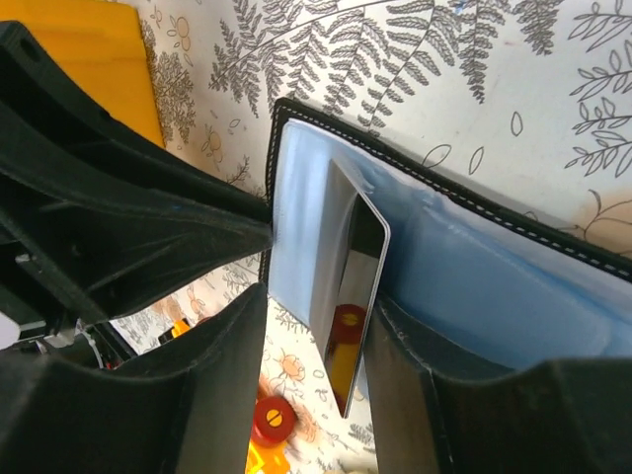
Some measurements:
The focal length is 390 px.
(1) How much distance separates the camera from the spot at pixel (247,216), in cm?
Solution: ~18.2 cm
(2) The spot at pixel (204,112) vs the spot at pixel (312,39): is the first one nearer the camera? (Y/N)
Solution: N
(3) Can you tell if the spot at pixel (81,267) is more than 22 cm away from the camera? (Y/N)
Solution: N
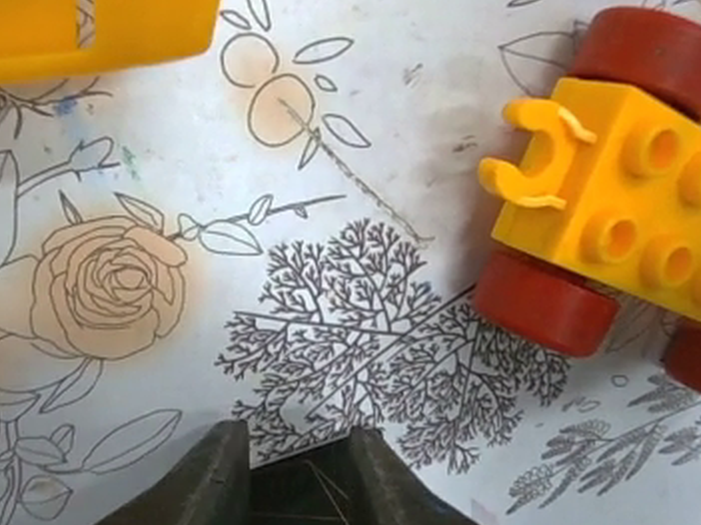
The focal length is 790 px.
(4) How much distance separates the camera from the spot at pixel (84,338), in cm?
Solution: ~13.4 cm
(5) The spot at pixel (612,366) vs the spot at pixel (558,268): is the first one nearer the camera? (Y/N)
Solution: N
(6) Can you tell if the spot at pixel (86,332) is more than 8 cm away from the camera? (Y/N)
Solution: Y
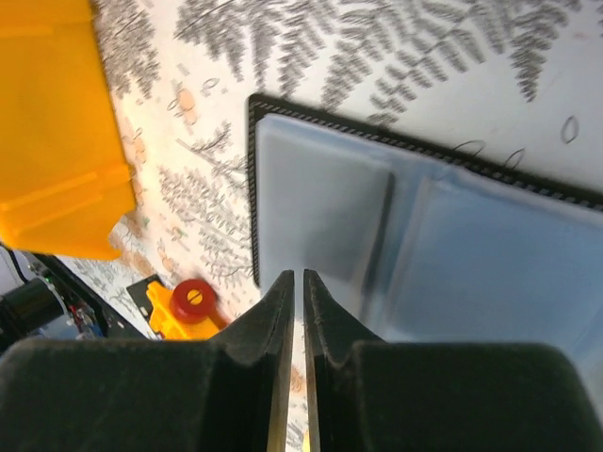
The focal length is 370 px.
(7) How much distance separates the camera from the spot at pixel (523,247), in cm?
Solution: ~9.9 cm
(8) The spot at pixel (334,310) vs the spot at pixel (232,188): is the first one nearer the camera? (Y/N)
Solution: Y
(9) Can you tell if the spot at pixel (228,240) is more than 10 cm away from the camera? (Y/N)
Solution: Y
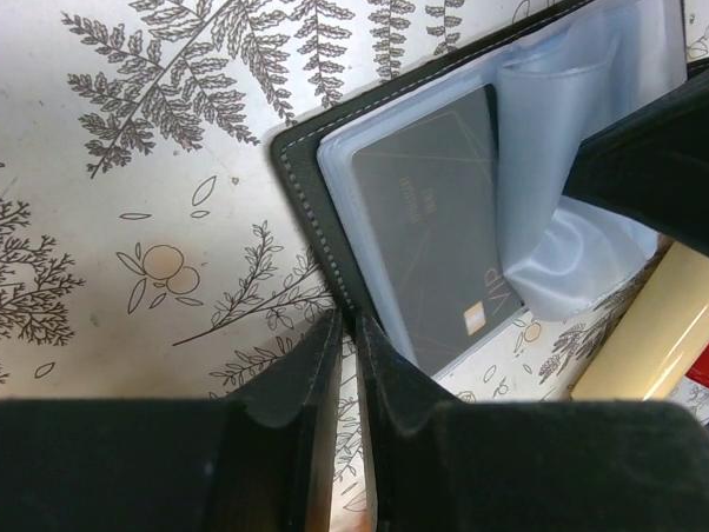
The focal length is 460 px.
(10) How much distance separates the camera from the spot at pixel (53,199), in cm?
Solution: ~10.6 cm
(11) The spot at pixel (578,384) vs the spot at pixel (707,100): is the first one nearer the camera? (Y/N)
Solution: N
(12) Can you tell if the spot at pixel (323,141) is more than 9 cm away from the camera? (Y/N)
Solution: Y
